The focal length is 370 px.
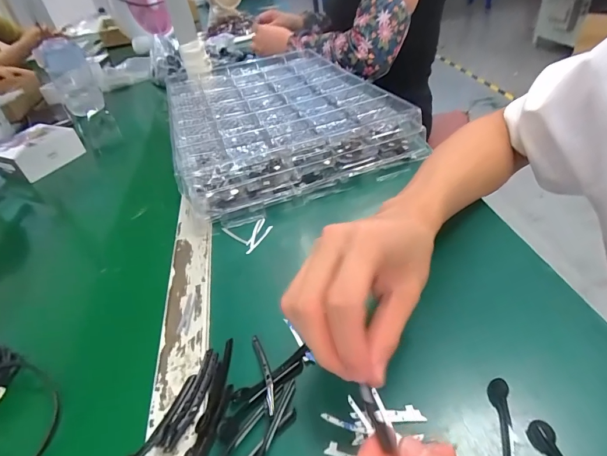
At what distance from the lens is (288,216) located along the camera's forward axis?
434 mm

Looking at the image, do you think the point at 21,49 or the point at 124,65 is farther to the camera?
the point at 21,49

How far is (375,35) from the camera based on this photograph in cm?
69.5

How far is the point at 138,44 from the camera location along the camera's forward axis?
1179 millimetres

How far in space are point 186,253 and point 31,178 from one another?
1.241 ft

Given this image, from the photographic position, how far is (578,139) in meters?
0.326

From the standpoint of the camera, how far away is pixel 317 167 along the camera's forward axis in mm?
439

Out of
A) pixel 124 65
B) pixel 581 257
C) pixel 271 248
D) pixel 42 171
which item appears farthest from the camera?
pixel 581 257

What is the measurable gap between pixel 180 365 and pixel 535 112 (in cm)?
38.8

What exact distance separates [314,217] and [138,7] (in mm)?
1218

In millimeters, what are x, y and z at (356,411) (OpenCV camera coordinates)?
(35, 121, 241)

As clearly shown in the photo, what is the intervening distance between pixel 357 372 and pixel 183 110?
0.527m

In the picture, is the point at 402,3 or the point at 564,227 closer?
the point at 402,3

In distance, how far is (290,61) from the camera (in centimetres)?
73.8

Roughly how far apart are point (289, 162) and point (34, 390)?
0.338 metres

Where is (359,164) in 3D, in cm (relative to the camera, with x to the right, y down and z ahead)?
(6.9, -7.8, 44.9)

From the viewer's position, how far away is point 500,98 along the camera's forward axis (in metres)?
2.331

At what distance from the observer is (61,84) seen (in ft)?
2.775

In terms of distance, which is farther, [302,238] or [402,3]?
[402,3]

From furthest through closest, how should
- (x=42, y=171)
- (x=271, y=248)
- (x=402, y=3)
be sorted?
(x=402, y=3)
(x=42, y=171)
(x=271, y=248)

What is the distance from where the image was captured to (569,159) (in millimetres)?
343

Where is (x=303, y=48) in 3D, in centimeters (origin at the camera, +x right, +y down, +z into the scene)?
(-0.1, -38.6, 78.4)

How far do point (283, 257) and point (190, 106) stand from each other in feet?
1.091
